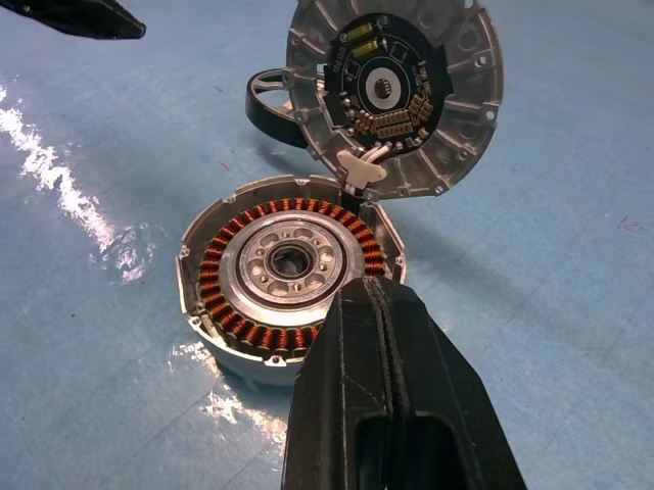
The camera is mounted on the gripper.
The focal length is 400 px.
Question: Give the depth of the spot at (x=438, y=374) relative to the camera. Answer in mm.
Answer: 67 millimeters

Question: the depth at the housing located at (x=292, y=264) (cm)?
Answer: 17.4 centimeters

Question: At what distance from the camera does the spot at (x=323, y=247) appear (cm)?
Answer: 17.6 centimeters

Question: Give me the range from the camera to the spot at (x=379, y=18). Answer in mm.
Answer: 147 millimeters

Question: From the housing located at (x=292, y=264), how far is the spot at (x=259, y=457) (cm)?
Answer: 7.7 centimeters

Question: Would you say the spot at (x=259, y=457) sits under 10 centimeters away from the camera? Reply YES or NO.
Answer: NO

